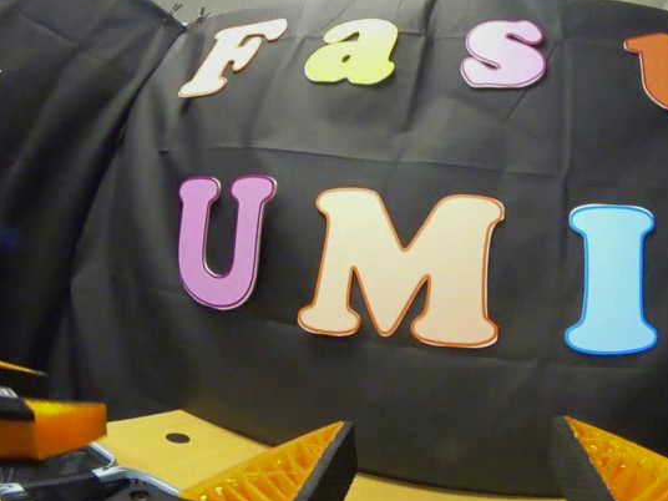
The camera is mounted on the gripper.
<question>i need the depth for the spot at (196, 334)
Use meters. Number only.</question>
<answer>0.83</answer>
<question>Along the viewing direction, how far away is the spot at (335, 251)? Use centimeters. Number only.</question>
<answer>75</answer>
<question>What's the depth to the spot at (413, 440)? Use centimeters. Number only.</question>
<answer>64</answer>
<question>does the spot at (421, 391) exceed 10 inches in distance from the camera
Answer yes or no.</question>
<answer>yes</answer>
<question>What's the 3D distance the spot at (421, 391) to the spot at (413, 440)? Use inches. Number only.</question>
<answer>4</answer>
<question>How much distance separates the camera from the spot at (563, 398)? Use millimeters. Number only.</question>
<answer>548</answer>
